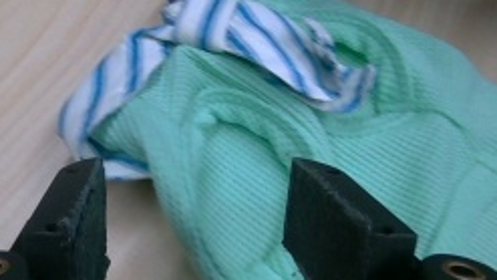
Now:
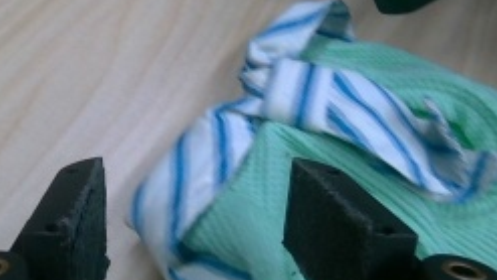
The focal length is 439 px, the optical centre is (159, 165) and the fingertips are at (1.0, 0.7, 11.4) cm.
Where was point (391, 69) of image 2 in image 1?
[301, 4]
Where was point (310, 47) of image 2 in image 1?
out of view
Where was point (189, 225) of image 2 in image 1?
[99, 122]
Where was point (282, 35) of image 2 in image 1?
out of view
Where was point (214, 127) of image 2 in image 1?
[128, 48]
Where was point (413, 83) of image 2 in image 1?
[318, 15]
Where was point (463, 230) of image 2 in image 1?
[355, 139]
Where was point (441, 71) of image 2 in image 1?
[349, 6]
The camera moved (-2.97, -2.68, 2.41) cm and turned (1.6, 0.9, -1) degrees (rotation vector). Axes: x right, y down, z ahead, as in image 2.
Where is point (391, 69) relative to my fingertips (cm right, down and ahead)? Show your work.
Match in image 1: (301, 4)
Lens distortion: small
Without the rotation = (301, 4) rotated by (-1.6, -0.9, 1) degrees = (295, 21)
Parallax in x = 295 − 391 = -96 px
Pixels from centre = 295 − 159 = 136 px
Depth = (focal length × move right − pixels from centre × move ahead) / parallax = (439 × (-2.97) − 136 × 2.41) / (-96) = (-1303.83 − 327.76) / (-96) = -1631.59 / (-96) = 17.0 cm
Right of the camera = (x − centre x) × depth / focal length = (391 − 159) × 17.0 / 439 = 9.0 cm
Down from the camera = (y − centre y) × depth / focal length = (69 − 165) × 17.0 / 439 = -3.7 cm
Offset = (right, down, depth) − fingertips = (9.0, -3.7, 17.0) − (1.0, 0.7, 11.4) = (8.0, -4.4, 5.6) cm
Would the fingertips close on that exact spot? no
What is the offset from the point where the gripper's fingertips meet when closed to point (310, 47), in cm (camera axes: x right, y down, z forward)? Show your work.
Match in image 1: out of view, so can't triangulate
Estimated depth ≈ 17.8 cm
Right of the camera = (x − centre x) × depth / focal length = (310 − 159) × 17.8 / 439 = 6.1 cm
Down from the camera = (y − centre y) × depth / focal length = (47 − 165) × 17.8 / 439 = -4.8 cm
Offset = (right, down, depth) − fingertips = (6.1, -4.8, 17.8) − (1.0, 0.7, 11.4) = (5.1, -5.5, 6.4) cm
Would the fingertips close on that exact spot? no
